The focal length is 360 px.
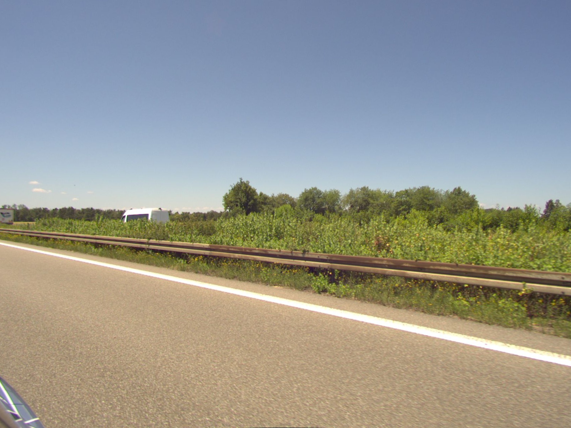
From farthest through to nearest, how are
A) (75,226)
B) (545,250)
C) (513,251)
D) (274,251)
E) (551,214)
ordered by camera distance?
(551,214) > (75,226) > (274,251) > (513,251) > (545,250)

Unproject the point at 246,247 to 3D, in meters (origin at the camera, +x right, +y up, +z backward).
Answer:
(-1.04, -0.87, -9.54)

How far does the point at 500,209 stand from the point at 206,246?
29.0 metres

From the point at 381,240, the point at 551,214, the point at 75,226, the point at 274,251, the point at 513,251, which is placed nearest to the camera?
the point at 513,251

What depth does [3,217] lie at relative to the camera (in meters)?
68.5

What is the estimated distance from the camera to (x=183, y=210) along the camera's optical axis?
2895 centimetres

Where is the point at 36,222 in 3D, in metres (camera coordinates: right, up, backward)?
(-17.70, -0.57, -25.25)

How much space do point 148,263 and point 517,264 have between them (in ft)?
32.3

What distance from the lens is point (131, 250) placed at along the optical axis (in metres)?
13.5

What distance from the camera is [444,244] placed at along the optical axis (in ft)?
22.8

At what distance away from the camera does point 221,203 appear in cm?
7174

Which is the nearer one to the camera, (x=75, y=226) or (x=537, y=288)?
(x=537, y=288)

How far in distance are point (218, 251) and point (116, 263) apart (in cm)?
434

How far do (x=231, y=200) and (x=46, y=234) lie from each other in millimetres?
46174

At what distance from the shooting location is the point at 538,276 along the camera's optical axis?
192 inches

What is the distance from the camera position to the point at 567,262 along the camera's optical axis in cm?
485

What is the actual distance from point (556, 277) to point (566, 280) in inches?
4.4

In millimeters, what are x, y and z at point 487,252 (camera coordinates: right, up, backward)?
(3401, -631, -6010)

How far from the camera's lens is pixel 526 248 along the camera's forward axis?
6.46 m

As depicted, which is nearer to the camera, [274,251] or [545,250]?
[545,250]

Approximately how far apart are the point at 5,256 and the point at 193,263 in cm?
836

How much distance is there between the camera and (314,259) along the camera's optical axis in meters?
7.40

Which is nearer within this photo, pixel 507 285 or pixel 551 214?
pixel 507 285
